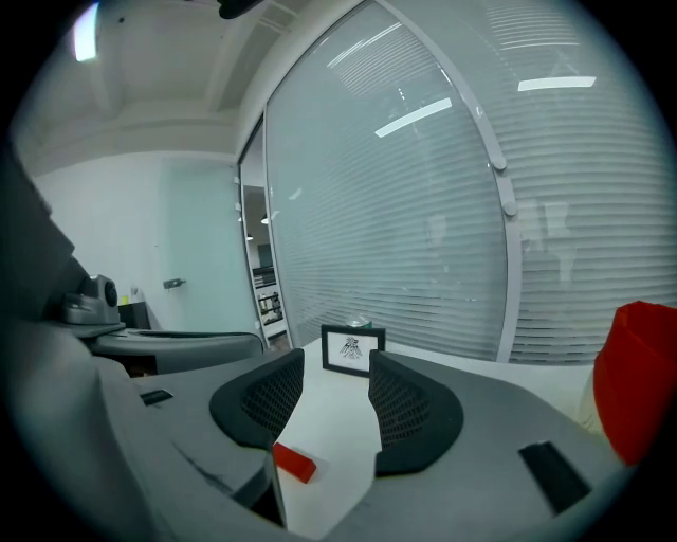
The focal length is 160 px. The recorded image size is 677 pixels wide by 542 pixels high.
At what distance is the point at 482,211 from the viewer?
0.263 meters

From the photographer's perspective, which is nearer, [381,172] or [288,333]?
[381,172]

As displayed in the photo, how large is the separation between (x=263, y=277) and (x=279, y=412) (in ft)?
8.193

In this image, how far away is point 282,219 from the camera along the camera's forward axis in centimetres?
83.6

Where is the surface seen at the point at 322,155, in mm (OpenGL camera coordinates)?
(-71, 463, -556)

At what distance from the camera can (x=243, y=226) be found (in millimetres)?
1626

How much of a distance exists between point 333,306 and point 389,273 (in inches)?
11.72

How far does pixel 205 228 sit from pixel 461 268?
1.972 metres

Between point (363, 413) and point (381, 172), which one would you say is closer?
point (363, 413)

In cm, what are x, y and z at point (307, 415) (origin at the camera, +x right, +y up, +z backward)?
(-5.8, -25.8, -22.4)

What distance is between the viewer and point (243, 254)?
5.337 ft

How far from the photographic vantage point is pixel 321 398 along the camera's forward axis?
10.37 inches

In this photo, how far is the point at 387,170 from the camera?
15.61 inches

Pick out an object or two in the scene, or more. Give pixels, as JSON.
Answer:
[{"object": "loose block", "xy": [293, 462]}]

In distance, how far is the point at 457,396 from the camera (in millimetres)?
41

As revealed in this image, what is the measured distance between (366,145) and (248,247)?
5.500 feet

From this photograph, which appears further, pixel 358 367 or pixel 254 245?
pixel 254 245

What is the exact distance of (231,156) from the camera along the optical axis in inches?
57.80
